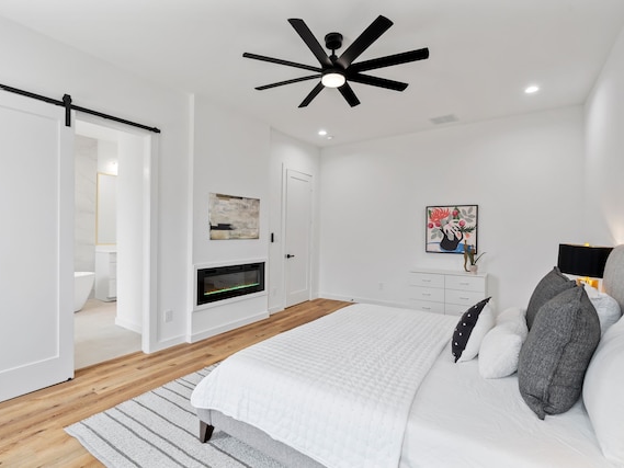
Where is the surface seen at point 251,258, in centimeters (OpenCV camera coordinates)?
(-84, 33, 459)

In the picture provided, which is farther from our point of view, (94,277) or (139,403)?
(94,277)

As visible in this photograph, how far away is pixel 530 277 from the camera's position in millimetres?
4449

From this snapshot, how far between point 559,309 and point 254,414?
1464 millimetres

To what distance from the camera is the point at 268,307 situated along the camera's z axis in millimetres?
4989

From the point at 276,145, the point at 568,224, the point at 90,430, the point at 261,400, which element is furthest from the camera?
the point at 276,145

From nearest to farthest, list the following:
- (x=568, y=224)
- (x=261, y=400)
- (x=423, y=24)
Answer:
(x=261, y=400) < (x=423, y=24) < (x=568, y=224)

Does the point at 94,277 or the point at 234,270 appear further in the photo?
the point at 94,277

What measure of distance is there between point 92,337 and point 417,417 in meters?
3.93

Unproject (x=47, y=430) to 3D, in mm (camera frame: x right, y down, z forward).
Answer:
(-1699, 1261, 2115)

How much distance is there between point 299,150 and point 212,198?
2192mm

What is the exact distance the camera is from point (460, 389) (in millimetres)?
1551

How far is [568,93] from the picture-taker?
3771mm

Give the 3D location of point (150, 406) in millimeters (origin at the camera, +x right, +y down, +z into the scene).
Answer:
(-1170, 1248, 2395)

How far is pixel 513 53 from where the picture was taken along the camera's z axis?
113 inches

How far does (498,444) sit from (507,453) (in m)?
0.04

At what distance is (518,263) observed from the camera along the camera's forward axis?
178 inches

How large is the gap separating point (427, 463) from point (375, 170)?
15.9ft

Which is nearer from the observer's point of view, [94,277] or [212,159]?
[212,159]

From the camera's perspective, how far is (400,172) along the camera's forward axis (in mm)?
5392

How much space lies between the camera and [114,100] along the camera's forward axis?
10.3 ft

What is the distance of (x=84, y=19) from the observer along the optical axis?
2446mm

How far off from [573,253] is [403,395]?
2070mm
